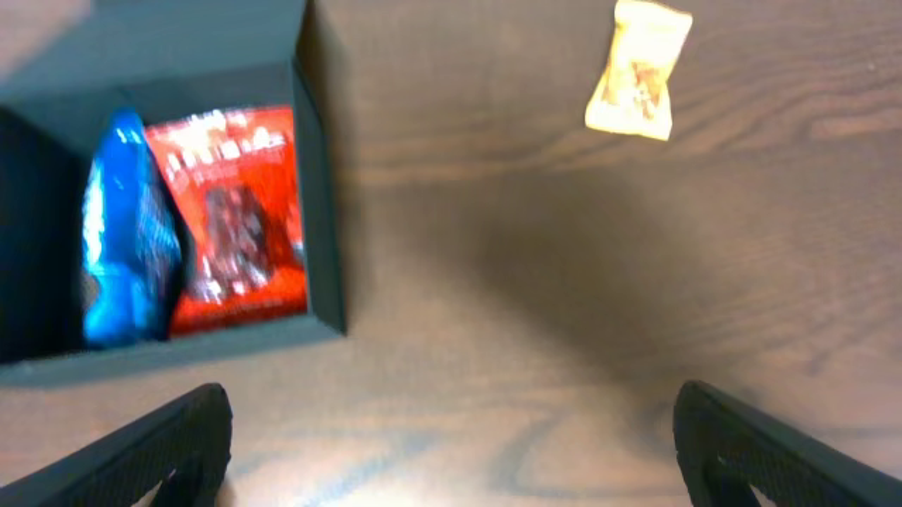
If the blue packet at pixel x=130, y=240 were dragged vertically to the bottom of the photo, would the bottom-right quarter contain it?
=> no
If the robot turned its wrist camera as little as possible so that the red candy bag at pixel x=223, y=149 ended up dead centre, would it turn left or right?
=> left
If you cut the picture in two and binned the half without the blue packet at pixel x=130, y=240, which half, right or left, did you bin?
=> right
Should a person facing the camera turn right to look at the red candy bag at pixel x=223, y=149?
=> yes
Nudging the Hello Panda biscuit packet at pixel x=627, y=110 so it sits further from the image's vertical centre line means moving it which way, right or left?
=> right
